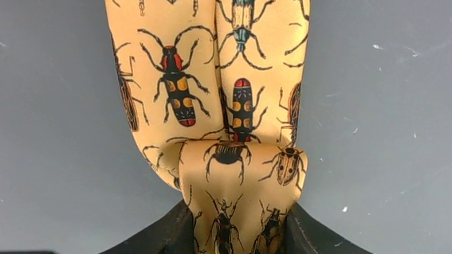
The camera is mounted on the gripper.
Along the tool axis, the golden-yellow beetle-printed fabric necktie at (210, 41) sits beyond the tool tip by 9 mm.
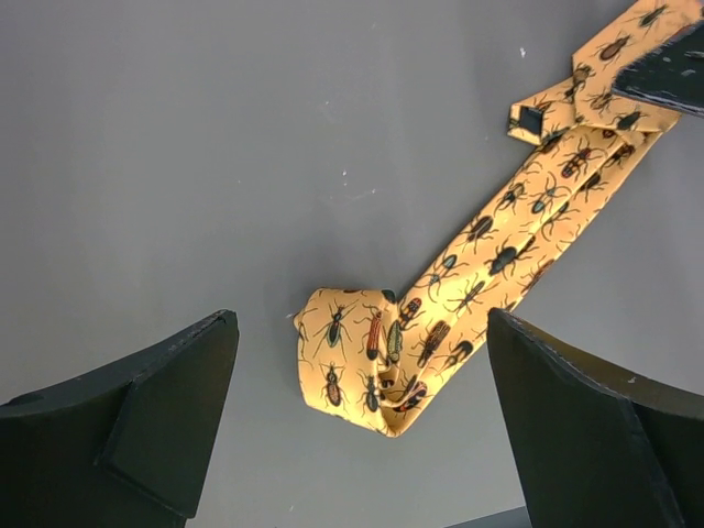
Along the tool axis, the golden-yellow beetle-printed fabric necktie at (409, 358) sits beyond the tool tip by 41 mm.
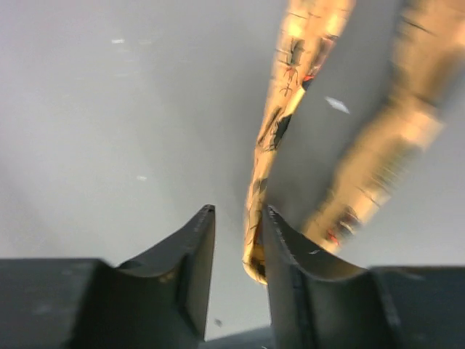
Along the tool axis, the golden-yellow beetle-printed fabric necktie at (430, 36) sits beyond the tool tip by 47 mm.
